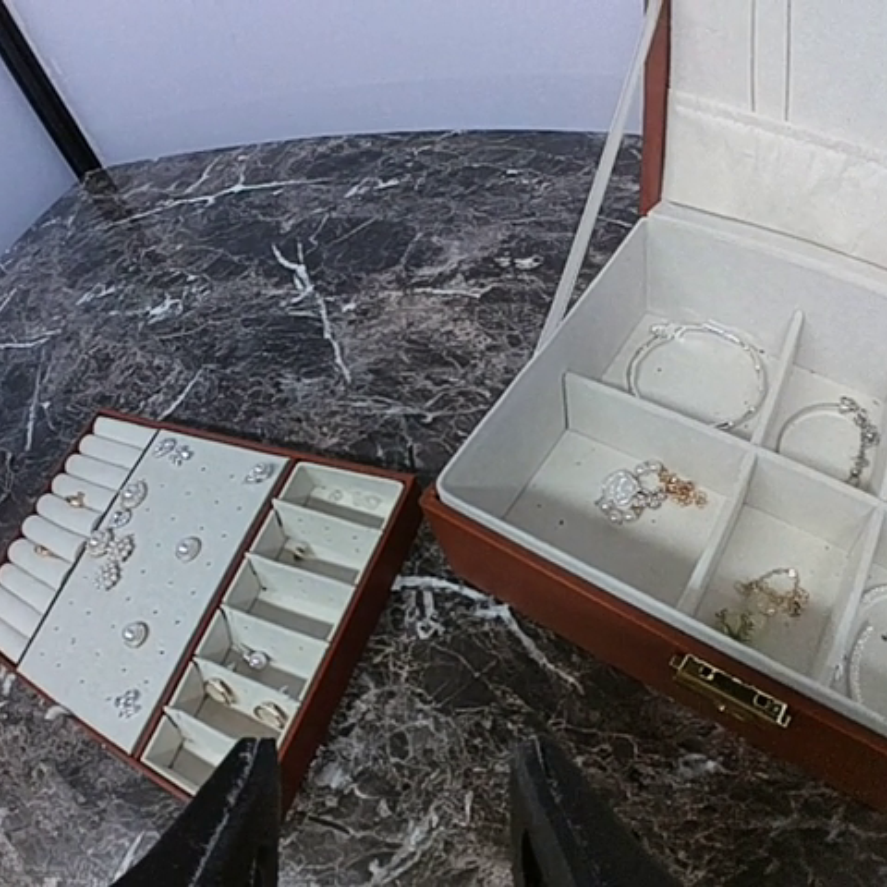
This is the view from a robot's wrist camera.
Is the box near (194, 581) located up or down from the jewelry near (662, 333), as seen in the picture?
Down.

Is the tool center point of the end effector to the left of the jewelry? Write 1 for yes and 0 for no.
1

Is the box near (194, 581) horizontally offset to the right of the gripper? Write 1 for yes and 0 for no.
0

